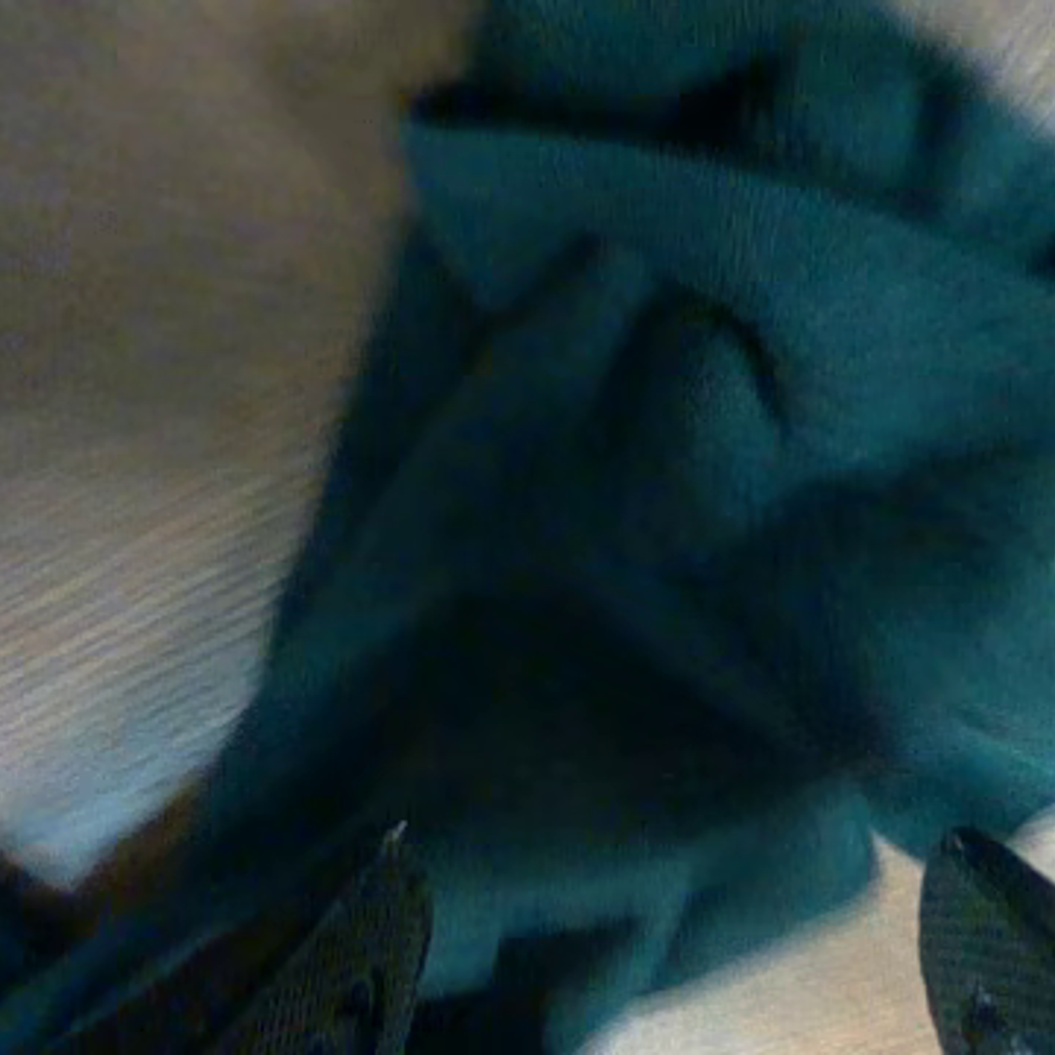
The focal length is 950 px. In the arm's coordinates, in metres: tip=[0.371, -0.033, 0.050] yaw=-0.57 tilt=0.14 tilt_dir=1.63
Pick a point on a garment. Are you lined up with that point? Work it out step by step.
Garment: pixel (684, 646)
Where the gripper would land: (703, 640)
Gap right in the image ≈ -0.004 m
Gap up in the image ≈ -0.001 m
Image right, in the arm's axes = (cos(yaw), sin(yaw)) = (cos(-0.57), sin(-0.57)) = (0.842, -0.540)
Image up, in the arm's axes = (-sin(yaw), cos(yaw)) = (0.540, 0.842)
Move = gap right × image right + gap up × image up = -0.004 × (0.842, -0.540) + (-0.001) × (0.540, 0.842) = (-0.004, 0.001) m
New position = tip + move = (0.371, -0.033) + (-0.004, 0.001) = (0.367, -0.032) m
Distance to move = √((-0.004)² + 0.001²) = 0.004 m
Lined up (within 0.02 m)? 0.004 < 0.02, so yes
